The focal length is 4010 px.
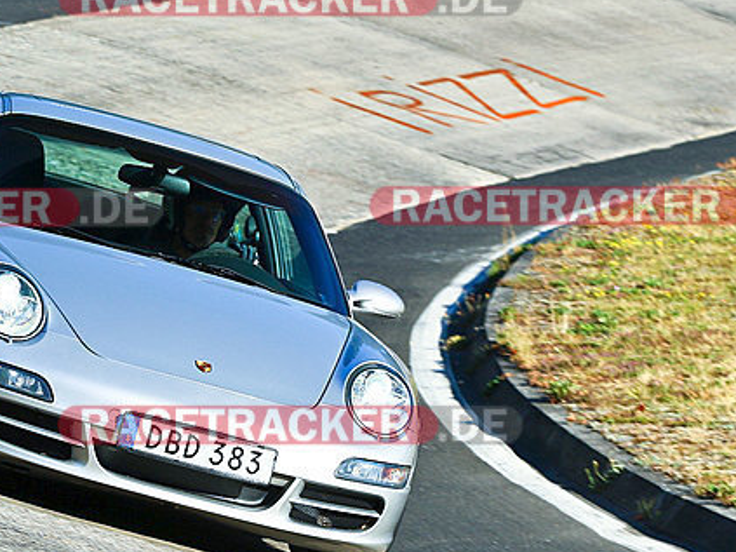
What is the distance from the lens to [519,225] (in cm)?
2842

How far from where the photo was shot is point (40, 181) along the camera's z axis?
608 inches

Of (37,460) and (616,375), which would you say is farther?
(616,375)

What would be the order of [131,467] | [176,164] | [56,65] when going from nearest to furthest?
[131,467] < [176,164] < [56,65]

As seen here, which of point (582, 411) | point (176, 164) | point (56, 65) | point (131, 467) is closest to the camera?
point (131, 467)

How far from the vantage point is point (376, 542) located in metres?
13.8

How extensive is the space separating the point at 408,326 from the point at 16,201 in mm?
8305

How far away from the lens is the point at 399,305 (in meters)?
16.1

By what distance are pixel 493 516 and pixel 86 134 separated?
236cm

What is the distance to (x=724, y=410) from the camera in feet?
62.7

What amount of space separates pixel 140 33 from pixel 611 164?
456 cm

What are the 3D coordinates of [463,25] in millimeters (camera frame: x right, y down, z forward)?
(875, -2292, 36670)

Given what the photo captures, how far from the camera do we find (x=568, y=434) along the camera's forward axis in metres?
18.5

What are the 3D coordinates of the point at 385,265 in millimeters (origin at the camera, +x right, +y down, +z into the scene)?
(111, -67, 25681)

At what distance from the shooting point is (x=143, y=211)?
15.6m

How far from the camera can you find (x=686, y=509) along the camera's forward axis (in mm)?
16696

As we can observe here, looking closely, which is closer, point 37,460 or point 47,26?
point 37,460

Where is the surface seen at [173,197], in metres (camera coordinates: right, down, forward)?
(-0.76, -0.31, 15.67)

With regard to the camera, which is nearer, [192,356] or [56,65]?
[192,356]

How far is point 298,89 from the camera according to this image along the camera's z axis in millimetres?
32299

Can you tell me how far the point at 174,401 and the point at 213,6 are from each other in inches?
886

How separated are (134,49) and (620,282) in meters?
9.59

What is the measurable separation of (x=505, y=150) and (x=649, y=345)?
10.2 meters
